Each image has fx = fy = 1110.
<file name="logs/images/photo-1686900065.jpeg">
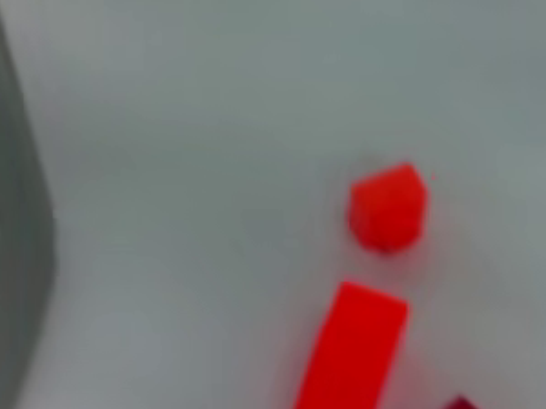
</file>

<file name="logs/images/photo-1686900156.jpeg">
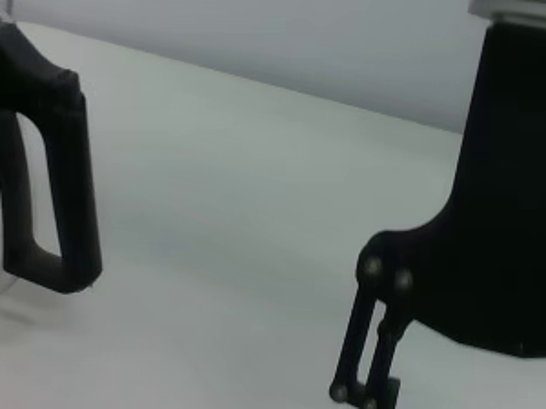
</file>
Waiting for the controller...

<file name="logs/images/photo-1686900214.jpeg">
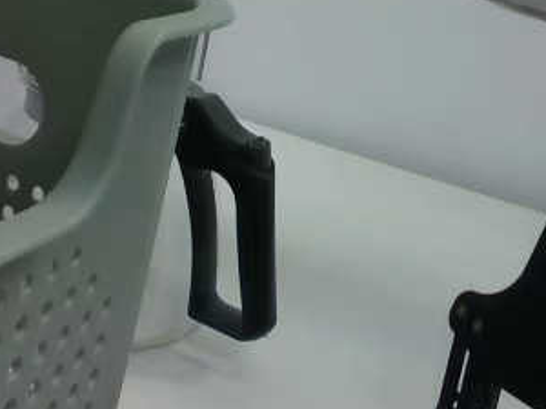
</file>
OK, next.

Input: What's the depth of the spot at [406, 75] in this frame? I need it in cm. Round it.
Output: 87 cm
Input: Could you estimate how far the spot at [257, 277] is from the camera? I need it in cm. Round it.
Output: 49 cm
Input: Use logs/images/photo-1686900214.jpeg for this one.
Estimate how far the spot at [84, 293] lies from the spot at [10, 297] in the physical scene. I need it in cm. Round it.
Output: 4 cm
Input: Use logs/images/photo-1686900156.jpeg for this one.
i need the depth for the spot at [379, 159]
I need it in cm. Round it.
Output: 73 cm
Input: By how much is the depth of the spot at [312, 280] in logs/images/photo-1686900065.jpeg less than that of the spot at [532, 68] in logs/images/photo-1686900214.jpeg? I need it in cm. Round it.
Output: 58 cm
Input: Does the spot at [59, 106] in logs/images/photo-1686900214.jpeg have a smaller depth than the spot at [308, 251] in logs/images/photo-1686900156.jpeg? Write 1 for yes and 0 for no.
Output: 1
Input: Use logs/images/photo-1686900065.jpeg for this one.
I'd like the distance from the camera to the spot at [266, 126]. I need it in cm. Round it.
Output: 28 cm
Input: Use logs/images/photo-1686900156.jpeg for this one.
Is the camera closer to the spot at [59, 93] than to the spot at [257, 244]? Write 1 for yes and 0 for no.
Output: 1
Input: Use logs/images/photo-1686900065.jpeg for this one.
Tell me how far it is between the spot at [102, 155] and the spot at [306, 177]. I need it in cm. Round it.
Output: 5 cm
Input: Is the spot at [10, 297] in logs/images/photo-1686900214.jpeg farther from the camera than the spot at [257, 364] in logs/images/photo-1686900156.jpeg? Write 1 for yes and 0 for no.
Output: 0
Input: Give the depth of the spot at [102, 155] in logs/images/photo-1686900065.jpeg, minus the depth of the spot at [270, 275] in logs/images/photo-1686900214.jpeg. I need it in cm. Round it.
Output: -22 cm
